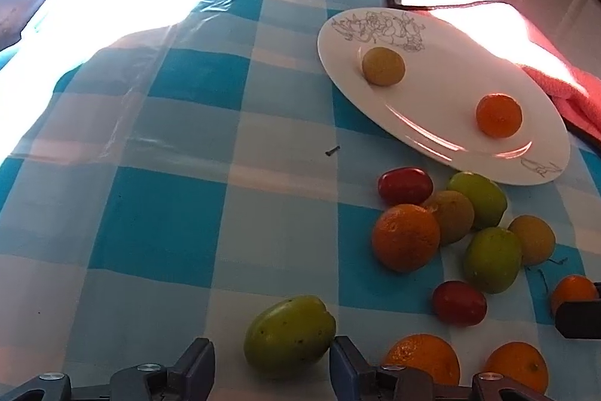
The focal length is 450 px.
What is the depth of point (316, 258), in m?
0.209
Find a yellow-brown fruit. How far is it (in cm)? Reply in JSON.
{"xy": [384, 66], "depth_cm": 27.5}
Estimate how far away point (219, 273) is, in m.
0.196
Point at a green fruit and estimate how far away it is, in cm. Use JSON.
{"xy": [288, 336], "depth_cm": 15.3}
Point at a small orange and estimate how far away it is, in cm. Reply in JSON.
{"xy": [499, 116], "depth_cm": 26.9}
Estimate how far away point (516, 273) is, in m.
0.204
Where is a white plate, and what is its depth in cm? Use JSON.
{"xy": [444, 108], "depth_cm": 29.3}
